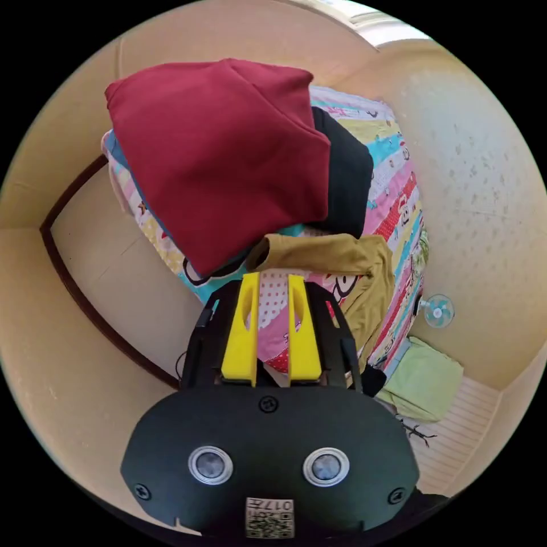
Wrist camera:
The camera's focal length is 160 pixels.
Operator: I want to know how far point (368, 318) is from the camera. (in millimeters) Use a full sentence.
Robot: From where the picture was taken, point (368, 318) is about 597 millimeters away.
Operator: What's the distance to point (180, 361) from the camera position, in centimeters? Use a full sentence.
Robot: From where the picture was taken, point (180, 361) is about 82.7 centimeters away.
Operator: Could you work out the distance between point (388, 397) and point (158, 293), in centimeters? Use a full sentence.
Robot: The direct distance between point (388, 397) and point (158, 293) works out to 291.8 centimeters.
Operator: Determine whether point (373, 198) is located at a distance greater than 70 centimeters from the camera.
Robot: no
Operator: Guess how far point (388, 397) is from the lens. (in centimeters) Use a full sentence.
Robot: From the lens, point (388, 397) is about 158.6 centimeters away.
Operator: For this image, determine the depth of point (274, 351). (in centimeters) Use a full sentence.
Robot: The camera is separated from point (274, 351) by 37.7 centimeters.
